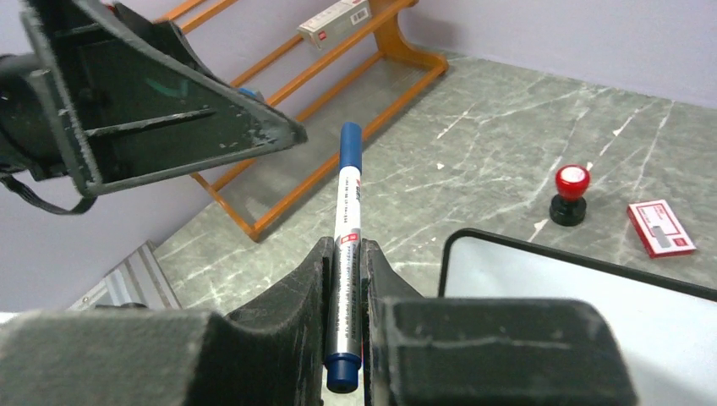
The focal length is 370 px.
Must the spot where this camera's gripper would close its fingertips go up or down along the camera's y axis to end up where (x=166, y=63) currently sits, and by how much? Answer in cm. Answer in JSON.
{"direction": "up", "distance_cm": 7.5}

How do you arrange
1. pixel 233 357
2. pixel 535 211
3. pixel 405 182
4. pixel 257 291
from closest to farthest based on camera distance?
1. pixel 233 357
2. pixel 535 211
3. pixel 257 291
4. pixel 405 182

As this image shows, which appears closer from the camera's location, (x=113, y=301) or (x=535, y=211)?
(x=535, y=211)

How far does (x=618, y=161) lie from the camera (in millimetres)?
487

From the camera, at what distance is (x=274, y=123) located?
16.4 cm

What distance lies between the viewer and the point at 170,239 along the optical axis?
0.674m

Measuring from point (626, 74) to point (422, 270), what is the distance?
1.421ft

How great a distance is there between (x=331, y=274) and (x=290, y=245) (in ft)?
1.512

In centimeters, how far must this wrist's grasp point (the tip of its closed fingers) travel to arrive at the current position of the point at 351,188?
2.8

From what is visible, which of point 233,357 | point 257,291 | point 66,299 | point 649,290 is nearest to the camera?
point 233,357

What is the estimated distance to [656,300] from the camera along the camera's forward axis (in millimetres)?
213

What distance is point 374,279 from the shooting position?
99 millimetres

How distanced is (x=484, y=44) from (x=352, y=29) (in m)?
0.268

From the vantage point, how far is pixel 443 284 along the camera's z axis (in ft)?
0.946

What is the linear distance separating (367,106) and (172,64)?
0.608 meters

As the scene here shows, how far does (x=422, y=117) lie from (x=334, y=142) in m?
0.171

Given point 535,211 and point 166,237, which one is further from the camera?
point 166,237

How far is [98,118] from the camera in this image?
14.9cm

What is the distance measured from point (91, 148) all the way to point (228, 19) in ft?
1.814

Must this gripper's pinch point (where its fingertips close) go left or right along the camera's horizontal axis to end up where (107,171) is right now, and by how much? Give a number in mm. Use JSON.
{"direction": "left", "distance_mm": 99}

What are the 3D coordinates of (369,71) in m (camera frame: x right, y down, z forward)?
(0.010, -0.287, 0.811)

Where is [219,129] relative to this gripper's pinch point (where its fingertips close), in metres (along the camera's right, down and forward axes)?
(-0.059, -0.050, 0.012)

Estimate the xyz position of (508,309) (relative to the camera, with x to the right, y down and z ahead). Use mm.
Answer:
(14, 10, 35)

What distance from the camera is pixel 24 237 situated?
55.6 centimetres

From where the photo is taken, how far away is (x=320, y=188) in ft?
2.084

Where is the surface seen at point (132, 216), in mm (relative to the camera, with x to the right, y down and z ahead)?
(-414, 27, 647)

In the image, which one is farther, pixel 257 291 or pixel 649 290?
pixel 257 291
